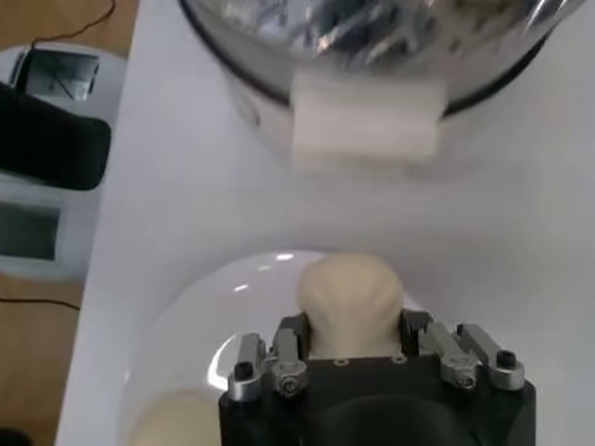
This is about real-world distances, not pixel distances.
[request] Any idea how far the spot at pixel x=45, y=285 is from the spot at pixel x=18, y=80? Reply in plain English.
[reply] Close to 533 mm.
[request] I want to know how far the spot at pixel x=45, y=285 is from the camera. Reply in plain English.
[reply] 1163 mm or so.
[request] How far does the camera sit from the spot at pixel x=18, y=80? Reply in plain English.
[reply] 1021 mm or so.
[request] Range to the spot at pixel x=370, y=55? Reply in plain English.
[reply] Depth: 195 mm.
